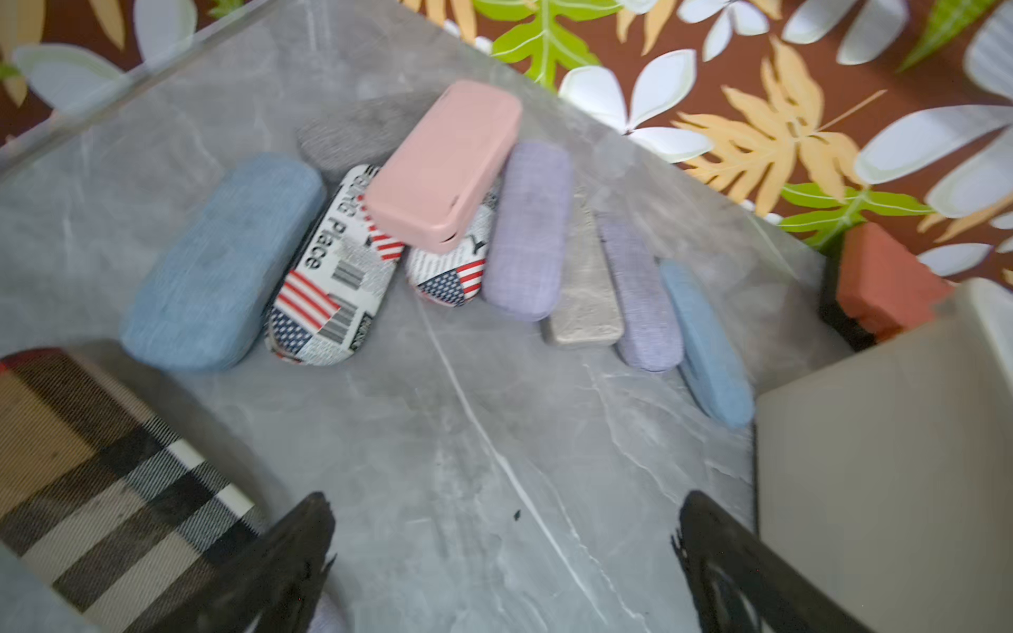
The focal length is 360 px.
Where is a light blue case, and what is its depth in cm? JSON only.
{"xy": [195, 315], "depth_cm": 20.0}
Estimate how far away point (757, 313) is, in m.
0.427
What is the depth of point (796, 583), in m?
0.065
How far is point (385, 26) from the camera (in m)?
0.422
